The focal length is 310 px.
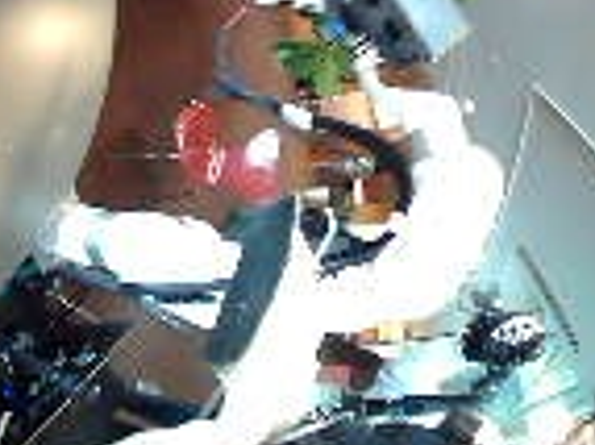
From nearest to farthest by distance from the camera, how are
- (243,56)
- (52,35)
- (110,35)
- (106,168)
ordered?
(52,35) → (110,35) → (106,168) → (243,56)

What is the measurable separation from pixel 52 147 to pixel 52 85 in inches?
3.84

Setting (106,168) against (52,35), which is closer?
(52,35)

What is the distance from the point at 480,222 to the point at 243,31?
3.645 metres

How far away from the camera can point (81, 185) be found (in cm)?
133.9

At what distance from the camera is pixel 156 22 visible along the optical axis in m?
1.600

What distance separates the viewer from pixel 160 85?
1.798 m

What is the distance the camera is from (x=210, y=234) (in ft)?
1.405

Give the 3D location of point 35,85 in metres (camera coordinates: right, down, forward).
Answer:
(-0.387, -0.146, 0.352)

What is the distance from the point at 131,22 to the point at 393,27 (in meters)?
1.824

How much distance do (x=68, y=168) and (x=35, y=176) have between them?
68 millimetres

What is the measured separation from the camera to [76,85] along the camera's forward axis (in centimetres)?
43.0

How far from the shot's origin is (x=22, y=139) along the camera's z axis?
35.8 centimetres

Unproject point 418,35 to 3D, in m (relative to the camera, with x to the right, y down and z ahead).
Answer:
(0.075, -0.101, 0.157)

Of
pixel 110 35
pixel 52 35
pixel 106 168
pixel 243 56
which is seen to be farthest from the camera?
pixel 243 56

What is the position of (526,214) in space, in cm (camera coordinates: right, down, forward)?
(235.0, 18.8, 310.3)

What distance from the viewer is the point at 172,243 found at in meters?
0.412

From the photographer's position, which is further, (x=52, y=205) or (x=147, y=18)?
(x=147, y=18)

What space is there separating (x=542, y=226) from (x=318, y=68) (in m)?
2.677

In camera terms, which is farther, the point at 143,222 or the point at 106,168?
the point at 106,168

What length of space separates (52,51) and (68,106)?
0.305 ft

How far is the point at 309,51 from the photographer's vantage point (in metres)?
1.961

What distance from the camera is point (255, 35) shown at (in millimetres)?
3540
